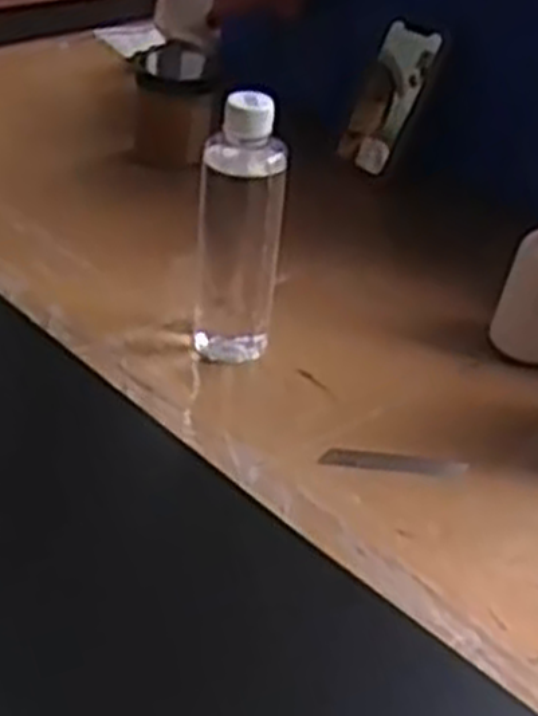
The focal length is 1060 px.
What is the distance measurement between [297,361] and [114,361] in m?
0.143

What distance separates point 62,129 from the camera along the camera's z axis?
136.2cm

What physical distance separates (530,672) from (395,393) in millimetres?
283

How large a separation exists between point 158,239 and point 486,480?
0.397 meters

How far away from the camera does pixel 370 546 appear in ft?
2.167

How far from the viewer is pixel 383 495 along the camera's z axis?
0.713m

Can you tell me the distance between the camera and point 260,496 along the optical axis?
2.234ft

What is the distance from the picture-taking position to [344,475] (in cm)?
72.8

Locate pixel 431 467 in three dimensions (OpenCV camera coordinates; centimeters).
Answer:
(11.3, 7.8, 75.1)

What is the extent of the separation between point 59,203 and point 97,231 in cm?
7.7

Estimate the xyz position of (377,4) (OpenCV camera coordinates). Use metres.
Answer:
(0.109, -0.360, 1.178)

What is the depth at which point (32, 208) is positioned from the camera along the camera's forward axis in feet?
3.398

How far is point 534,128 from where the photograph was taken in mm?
1090

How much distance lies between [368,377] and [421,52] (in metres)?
0.450

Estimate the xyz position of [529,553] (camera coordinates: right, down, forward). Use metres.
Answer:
(0.165, 0.125, 0.679)

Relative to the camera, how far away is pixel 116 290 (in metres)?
0.910

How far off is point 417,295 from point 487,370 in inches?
5.84

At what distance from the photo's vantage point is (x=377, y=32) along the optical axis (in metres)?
1.180
